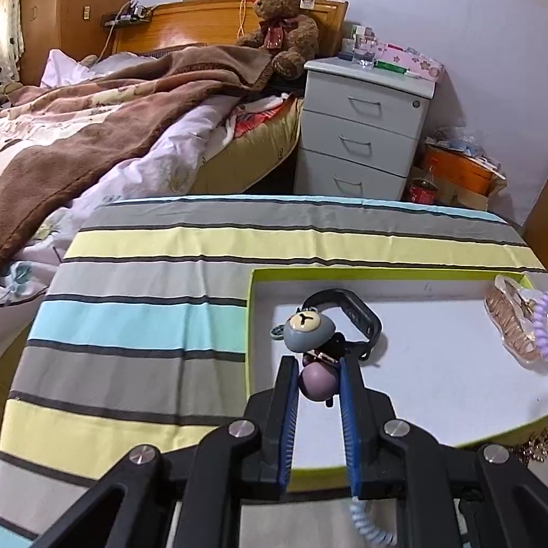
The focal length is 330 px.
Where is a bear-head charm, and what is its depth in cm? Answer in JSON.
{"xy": [309, 330], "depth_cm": 12.4}
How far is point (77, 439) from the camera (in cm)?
15.7
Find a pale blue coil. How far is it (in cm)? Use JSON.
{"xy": [370, 521], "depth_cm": 15.2}
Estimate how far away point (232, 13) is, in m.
1.128
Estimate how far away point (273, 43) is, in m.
0.931
